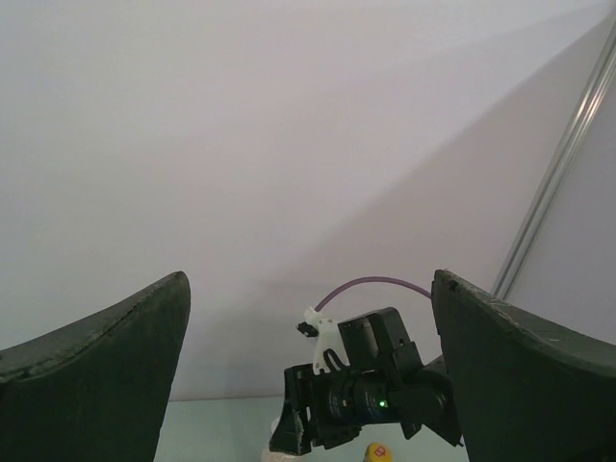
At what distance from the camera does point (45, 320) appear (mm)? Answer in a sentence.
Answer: From the lens, point (45, 320) is about 614 mm away.
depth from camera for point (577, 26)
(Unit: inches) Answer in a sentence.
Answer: Point (577, 26) lies at roughly 28.6 in from the camera.
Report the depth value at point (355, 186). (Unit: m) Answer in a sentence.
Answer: In camera coordinates, point (355, 186) has a depth of 0.705 m.
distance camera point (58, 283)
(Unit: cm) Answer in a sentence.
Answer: Point (58, 283) has a depth from the camera of 60.0 cm.
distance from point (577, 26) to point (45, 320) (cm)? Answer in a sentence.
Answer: As the crow flies, point (577, 26) to point (45, 320) is 101.3 cm.
